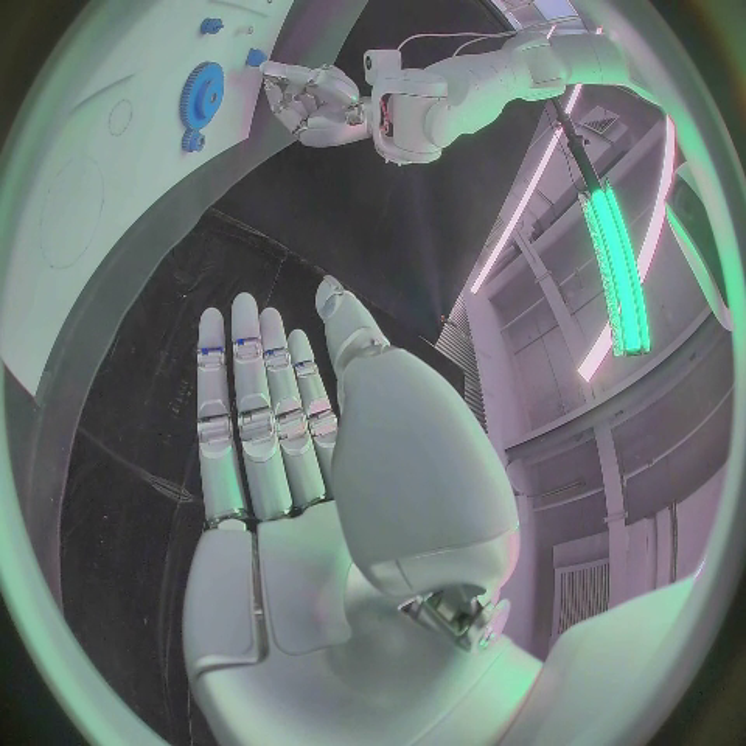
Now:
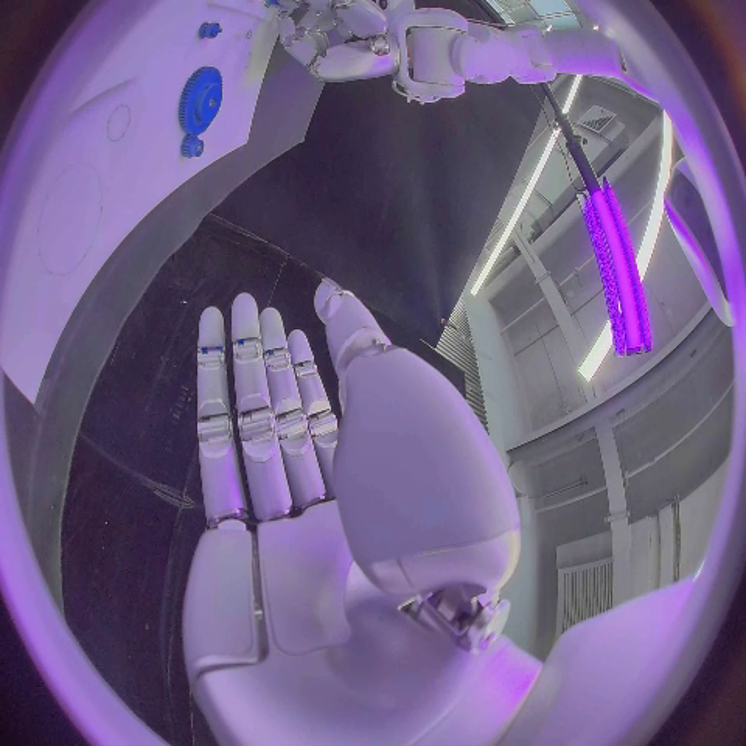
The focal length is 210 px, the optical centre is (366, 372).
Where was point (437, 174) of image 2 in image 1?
[438, 172]
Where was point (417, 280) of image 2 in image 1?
[417, 277]
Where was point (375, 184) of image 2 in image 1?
[375, 180]
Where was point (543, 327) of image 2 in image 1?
[543, 326]
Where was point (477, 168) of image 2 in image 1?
[478, 166]
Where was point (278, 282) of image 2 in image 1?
[279, 278]
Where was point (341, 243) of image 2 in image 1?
[341, 239]
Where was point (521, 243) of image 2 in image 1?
[522, 242]
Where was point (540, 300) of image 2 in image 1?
[540, 299]
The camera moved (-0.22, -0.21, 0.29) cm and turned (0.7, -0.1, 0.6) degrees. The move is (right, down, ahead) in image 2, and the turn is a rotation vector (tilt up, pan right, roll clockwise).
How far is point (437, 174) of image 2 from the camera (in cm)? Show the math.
Match in image 1: (438, 172)
Lens distortion: too large to triangulate
Depth: about 83.9 cm
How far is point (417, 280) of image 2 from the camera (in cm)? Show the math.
Match in image 1: (417, 277)
Lens distortion: too large to triangulate
Depth: about 108.3 cm
